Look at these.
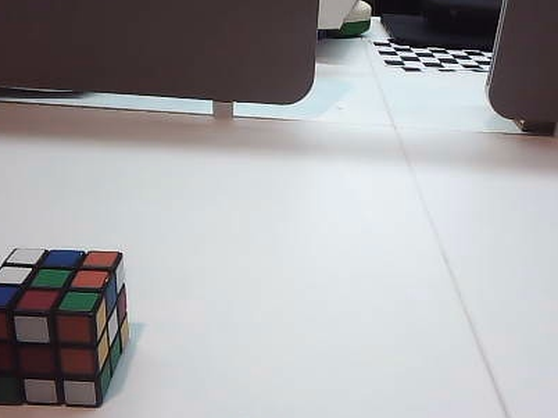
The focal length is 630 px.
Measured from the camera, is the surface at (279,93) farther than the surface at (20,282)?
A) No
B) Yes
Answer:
B
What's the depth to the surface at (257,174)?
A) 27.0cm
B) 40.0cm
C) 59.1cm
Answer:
C
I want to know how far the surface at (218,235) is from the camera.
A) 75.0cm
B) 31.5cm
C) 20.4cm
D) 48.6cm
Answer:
D
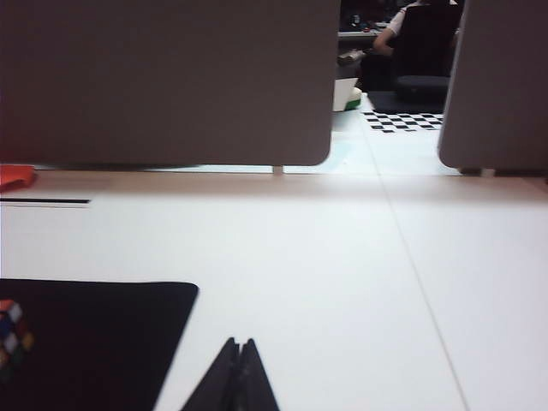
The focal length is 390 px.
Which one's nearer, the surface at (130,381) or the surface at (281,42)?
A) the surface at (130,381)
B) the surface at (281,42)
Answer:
A
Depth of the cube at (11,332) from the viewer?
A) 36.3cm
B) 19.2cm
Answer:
A
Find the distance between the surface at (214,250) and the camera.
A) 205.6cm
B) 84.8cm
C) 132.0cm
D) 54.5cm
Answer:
D
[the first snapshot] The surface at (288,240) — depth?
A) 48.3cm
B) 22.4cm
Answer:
A
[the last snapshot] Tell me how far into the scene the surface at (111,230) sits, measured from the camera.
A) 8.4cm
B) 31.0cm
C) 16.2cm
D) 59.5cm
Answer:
D
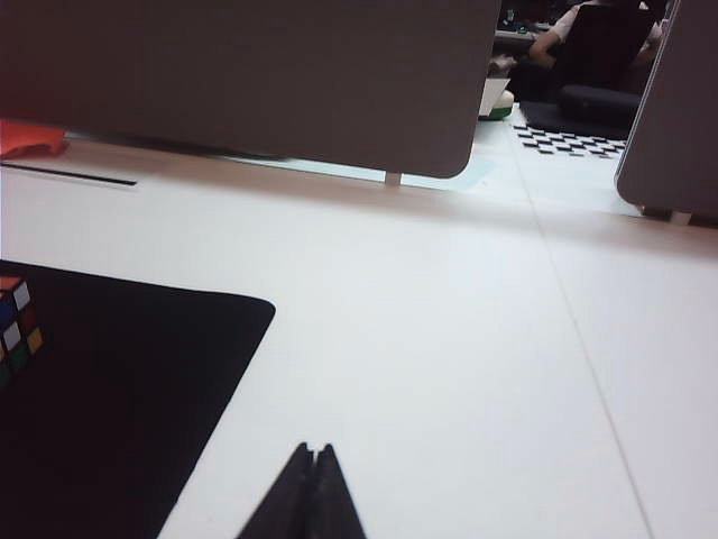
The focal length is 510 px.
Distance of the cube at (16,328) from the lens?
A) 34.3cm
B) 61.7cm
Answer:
A
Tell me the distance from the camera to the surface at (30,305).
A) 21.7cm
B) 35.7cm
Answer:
B
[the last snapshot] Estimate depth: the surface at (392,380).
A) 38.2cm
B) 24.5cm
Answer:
A
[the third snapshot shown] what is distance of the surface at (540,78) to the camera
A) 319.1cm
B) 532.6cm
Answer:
A
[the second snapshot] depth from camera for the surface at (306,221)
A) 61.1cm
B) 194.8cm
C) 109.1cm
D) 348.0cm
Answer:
A
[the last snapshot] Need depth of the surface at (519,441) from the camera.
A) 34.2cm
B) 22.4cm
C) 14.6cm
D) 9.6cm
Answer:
A
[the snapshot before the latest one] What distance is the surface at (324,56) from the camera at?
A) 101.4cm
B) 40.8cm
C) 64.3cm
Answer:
C
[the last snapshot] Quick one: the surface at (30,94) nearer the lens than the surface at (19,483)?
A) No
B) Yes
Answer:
A
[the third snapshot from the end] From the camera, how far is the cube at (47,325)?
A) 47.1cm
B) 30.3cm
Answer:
B
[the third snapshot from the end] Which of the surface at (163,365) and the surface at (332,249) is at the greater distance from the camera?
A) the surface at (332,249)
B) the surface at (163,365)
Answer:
A
